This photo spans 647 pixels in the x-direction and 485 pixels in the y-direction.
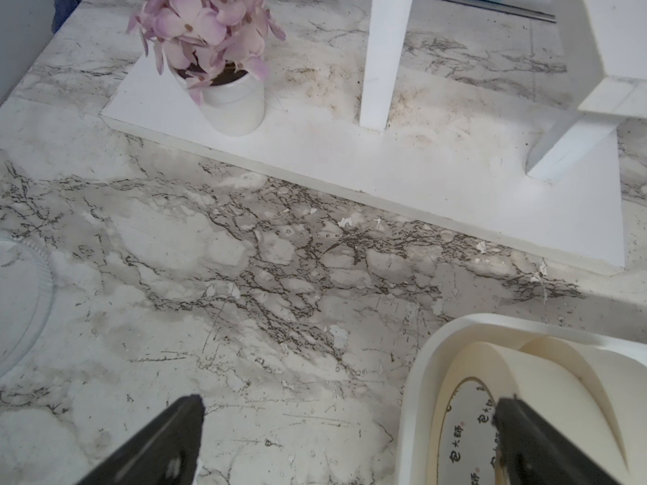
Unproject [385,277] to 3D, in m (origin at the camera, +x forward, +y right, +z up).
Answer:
(0.252, 0.052, -0.027)

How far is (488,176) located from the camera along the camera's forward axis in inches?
10.39

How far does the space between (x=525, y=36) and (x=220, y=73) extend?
0.366 metres

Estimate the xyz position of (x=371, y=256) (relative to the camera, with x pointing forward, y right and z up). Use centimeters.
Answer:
(25.8, 4.2, -1.1)

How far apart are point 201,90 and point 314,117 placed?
10.5 cm

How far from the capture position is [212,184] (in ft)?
0.924

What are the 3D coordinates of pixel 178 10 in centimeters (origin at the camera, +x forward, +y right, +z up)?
(18.4, -8.3, 12.6)

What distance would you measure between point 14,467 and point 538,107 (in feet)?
1.615

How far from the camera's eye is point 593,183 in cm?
26.0

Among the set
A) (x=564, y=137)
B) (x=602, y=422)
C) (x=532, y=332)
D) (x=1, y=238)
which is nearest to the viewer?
(x=602, y=422)

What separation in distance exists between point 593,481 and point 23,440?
0.305m

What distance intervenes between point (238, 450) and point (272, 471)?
2.6 centimetres

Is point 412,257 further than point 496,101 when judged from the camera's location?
No

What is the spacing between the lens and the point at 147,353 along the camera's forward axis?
0.772 ft

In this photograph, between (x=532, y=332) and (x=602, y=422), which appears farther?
(x=532, y=332)

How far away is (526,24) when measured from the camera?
14.08 inches

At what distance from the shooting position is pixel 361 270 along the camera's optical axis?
254 millimetres

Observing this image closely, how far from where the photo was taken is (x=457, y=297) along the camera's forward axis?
0.245 m

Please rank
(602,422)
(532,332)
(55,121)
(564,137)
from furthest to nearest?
(55,121) > (564,137) > (532,332) > (602,422)

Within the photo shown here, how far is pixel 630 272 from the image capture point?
0.817 ft

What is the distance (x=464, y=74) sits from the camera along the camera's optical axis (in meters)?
0.327

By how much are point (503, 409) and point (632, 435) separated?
2.94 inches
